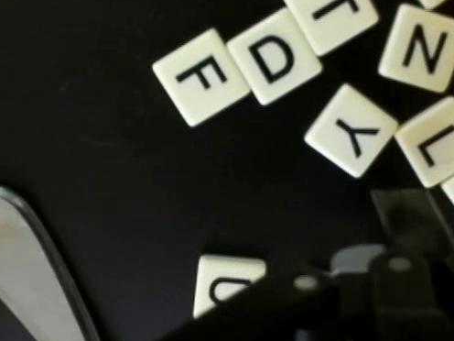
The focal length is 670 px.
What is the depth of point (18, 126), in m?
0.174
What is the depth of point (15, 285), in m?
0.184
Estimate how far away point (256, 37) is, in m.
0.170
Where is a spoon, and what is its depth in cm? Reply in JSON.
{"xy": [27, 282], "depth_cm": 18.4}
